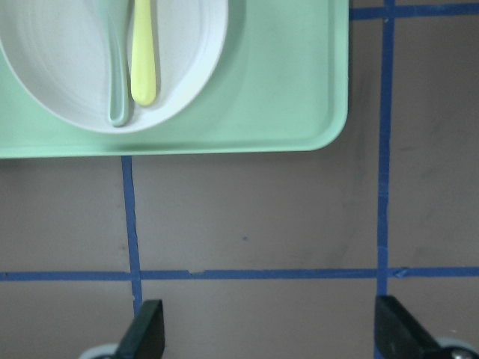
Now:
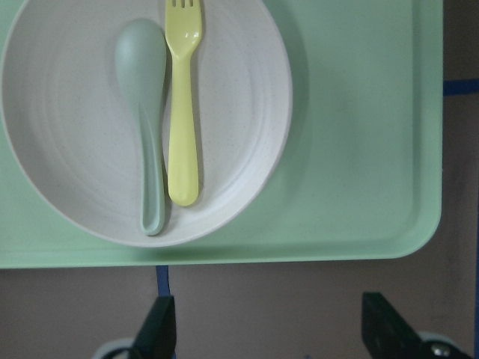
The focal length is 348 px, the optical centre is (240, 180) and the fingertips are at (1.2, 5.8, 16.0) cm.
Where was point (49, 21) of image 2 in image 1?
out of view
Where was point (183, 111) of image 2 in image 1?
[144, 24]
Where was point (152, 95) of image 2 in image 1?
[119, 10]
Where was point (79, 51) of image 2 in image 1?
out of view
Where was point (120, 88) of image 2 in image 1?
[93, 5]
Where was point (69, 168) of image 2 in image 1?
[50, 72]
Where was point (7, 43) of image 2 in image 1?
out of view
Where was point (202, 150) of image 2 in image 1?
[159, 59]
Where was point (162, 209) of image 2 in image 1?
[126, 106]
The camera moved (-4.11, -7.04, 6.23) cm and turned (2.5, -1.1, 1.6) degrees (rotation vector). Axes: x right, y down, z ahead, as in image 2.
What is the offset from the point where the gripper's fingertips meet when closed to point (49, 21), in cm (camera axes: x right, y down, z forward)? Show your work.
In image 1: out of view, so can't triangulate
Depth by eye ≈ 24.0 cm
Right of the camera ≈ -13.3 cm
Down from the camera ≈ -11.1 cm
From the fingertips = (right, down, depth) − fingertips = (-13.3, -11.1, 24.0) − (1.2, 5.8, 16.0) = (-14.5, -16.9, 8.0) cm
Between the fingers? no
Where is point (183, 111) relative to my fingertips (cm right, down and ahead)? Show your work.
In image 1: (144, 24)
Lens distortion: small
Corrected for the turn = (144, 24) rotated by (-2.5, 1.1, -1.6) degrees = (149, 45)
Disparity in y = 45 − 111 = -66 px
Pixels from centre = 45 − 180 = -135 px
Depth = (focal length × move down − pixels from centre × move ahead) ÷ disparity = (348 × (-7.04) − (-135) × 6.23) ÷ (-66) = (-2449.92 − (-841.05)) ÷ (-66) = -1608.87 ÷ (-66) = 24.4 cm
Right of the camera = (x − centre x) × depth ÷ focal length = (183 − 240) × 24.4 ÷ 348 = -4.0 cm
Down from the camera = (y − centre y) × depth ÷ focal length = (111 − 180) × 24.4 ÷ 348 = -4.8 cm
From the fingertips = (right, down, depth) − fingertips = (-4.0, -4.8, 24.4) − (1.2, 5.8, 16.0) = (-5.2, -10.6, 8.4) cm
Between the fingers? no
